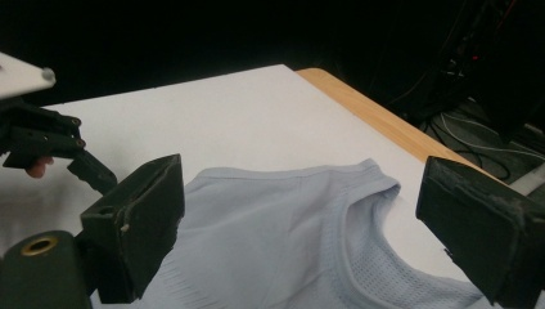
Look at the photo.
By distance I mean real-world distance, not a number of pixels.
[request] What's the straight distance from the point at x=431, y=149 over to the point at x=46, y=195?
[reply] Estimated: 48.8 cm.
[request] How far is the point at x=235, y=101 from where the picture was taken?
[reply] 43.8 cm.
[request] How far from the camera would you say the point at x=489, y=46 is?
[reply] The depth is 166.0 cm.
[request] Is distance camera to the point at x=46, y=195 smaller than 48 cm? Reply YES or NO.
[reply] YES
